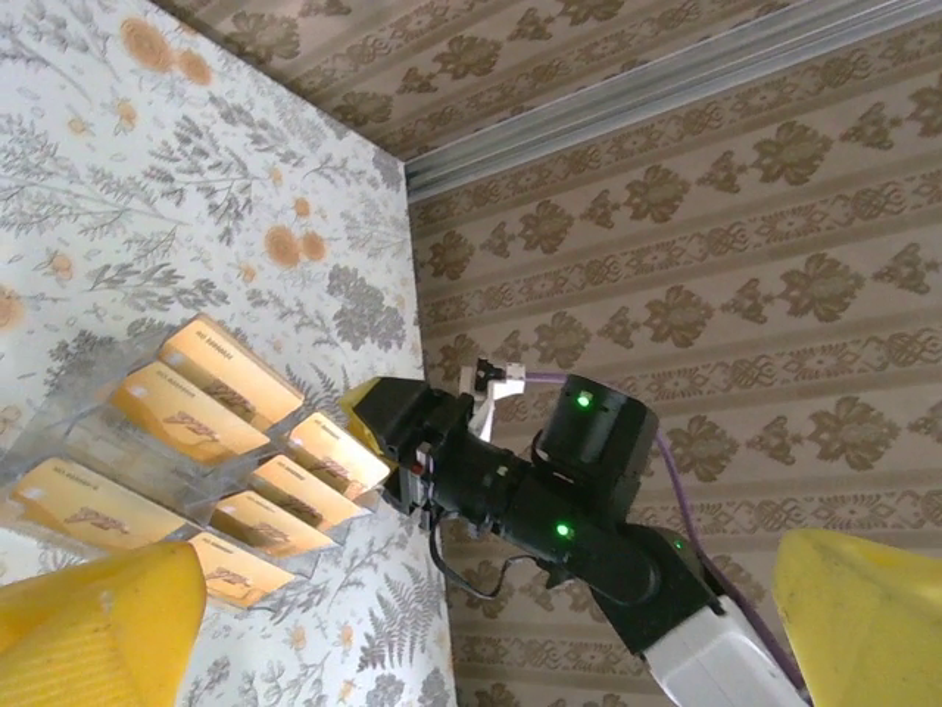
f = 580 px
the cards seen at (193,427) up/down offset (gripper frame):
4.4 inches down
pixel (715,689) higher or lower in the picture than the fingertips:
lower
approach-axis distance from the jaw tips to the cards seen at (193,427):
8.4 inches
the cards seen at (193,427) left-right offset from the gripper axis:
6.6 inches to the left
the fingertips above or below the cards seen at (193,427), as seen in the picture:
below
